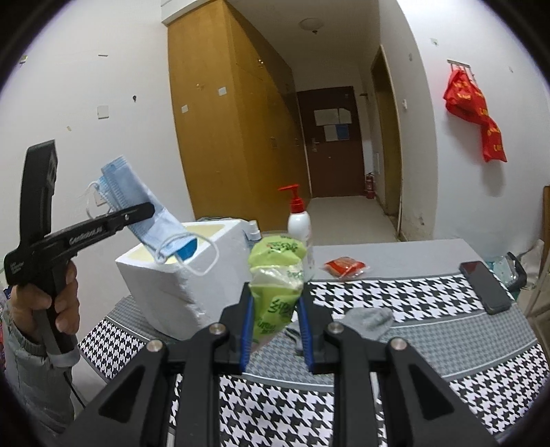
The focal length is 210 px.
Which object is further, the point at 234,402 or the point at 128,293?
the point at 128,293

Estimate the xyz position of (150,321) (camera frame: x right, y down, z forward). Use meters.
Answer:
(-0.245, 0.171, 0.334)

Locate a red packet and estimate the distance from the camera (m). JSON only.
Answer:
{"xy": [345, 266], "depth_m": 0.422}

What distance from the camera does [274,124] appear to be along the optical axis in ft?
6.743

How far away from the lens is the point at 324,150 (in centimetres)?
355.9

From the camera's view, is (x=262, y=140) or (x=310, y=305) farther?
(x=262, y=140)

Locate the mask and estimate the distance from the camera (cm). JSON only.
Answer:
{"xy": [165, 225], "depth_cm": 20.7}

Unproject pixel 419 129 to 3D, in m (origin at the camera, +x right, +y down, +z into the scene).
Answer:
(1.035, -0.752, 1.107)

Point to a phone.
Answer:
(485, 285)

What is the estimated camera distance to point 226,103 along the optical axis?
1.274 meters

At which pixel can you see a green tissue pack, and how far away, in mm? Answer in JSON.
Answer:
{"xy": [276, 275], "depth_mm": 114}

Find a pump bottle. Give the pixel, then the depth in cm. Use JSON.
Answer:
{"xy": [298, 220], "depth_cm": 39.4}

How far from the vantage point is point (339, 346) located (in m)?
0.070

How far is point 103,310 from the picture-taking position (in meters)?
0.865

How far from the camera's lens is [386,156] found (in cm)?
234.4

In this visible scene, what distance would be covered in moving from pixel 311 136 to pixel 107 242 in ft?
11.672

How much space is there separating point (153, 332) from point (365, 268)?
1.516ft

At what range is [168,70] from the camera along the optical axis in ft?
4.044

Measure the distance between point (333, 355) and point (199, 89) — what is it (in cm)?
177.6

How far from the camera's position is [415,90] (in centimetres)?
96.6

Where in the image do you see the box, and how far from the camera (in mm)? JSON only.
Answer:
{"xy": [191, 277], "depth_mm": 250}

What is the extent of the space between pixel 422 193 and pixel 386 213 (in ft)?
4.703

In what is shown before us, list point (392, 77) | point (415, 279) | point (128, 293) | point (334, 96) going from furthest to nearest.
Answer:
point (334, 96), point (392, 77), point (128, 293), point (415, 279)
